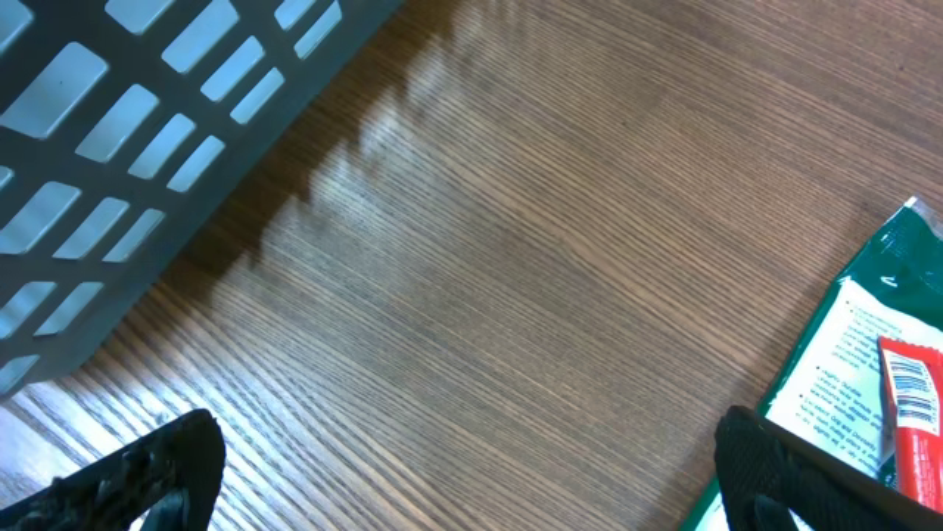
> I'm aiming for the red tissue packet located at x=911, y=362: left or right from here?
right
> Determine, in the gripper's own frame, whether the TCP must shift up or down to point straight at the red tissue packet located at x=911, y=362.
down
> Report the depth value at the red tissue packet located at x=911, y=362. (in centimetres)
20
